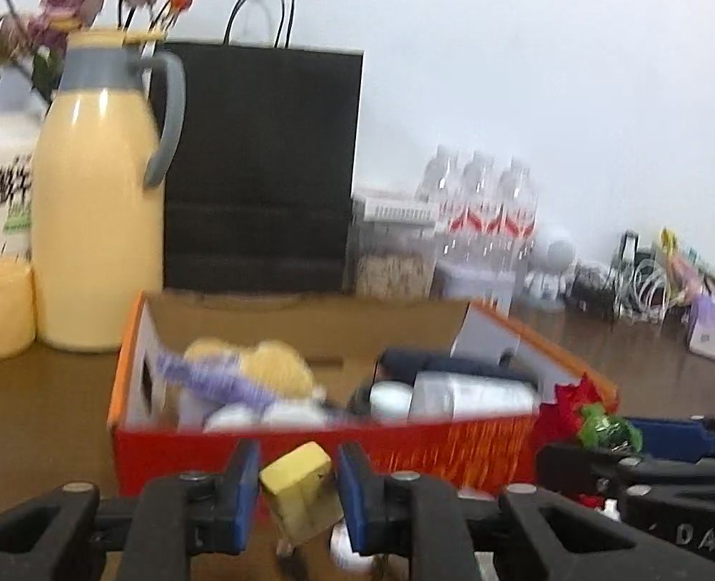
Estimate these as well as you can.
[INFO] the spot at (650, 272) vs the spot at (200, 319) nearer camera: The spot at (200, 319).
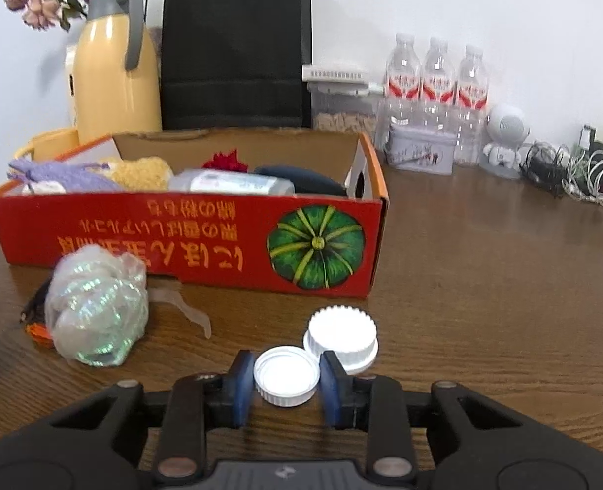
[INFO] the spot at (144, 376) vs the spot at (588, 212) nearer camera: The spot at (144, 376).
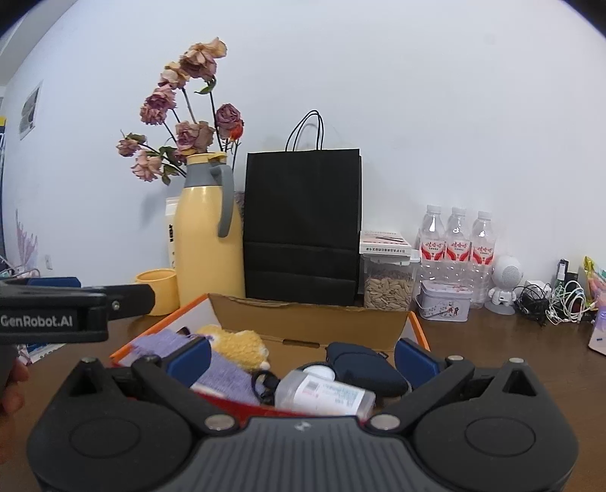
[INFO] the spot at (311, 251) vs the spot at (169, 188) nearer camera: The spot at (311, 251).
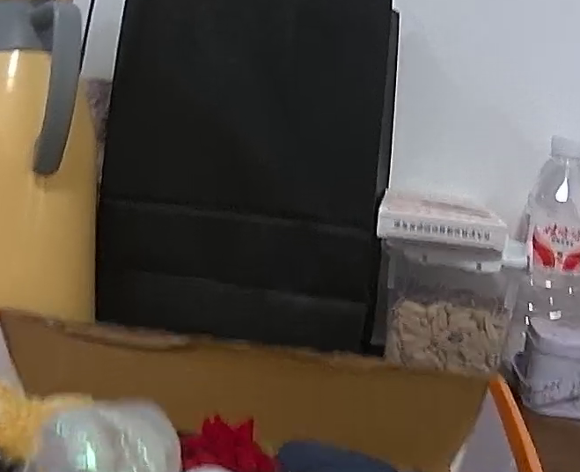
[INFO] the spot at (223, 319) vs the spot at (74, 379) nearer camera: The spot at (74, 379).
